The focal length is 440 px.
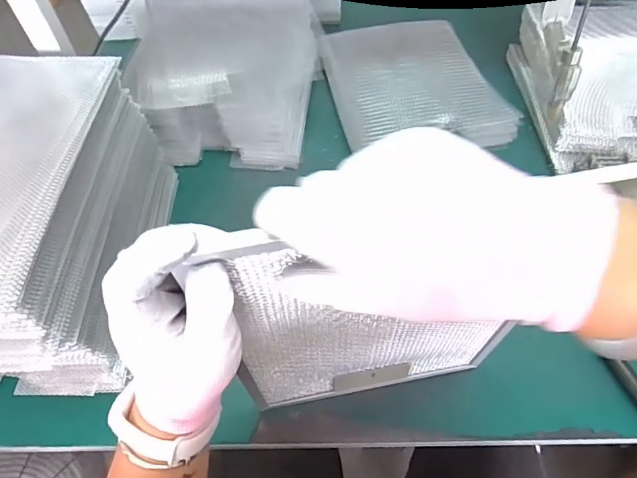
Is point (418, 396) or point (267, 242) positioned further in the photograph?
point (418, 396)

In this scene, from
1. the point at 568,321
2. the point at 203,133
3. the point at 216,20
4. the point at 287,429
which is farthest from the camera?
the point at 203,133

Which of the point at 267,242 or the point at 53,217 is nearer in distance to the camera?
the point at 267,242

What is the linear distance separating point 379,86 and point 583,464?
1.014 m

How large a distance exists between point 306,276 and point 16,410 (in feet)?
1.666

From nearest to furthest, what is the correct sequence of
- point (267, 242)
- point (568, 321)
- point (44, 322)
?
point (568, 321) → point (267, 242) → point (44, 322)

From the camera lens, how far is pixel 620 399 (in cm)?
48.7

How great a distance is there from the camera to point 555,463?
109.7cm

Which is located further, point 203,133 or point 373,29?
point 373,29

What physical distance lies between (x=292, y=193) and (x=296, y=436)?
357 millimetres

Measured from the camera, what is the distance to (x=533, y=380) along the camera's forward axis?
50.4 cm

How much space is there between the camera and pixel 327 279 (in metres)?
0.232

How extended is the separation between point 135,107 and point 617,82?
0.744 meters

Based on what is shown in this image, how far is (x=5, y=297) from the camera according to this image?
1.126ft

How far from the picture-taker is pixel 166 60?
0.631m

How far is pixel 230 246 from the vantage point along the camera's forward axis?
222 millimetres

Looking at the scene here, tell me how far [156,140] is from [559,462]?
46.21 inches

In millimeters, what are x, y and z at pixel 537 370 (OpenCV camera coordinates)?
(252, 152, 506)

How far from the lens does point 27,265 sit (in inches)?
14.28

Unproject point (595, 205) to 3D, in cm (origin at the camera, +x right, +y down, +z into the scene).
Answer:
(11.4, -1.4, 18.1)

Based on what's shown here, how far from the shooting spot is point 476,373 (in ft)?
1.710

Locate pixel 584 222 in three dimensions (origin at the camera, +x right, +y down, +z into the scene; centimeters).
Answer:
(10.9, -0.7, 18.0)

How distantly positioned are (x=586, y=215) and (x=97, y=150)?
47.1cm
